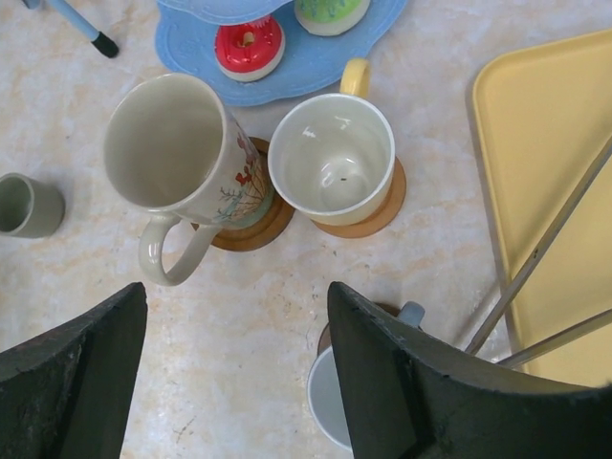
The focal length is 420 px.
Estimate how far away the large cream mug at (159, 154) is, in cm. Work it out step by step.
Physical size ≈ 12.4 cm
Edge pixels: (121, 101), (217, 234)
Size in the image = √((217 - 121)² + (234 - 101)²) = 164 px
Depth = focal length · physical size / size in the image = 420 · 12.4 / 164 = 31.8 cm
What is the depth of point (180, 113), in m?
0.30
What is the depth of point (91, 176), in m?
0.46
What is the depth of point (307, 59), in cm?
39.0
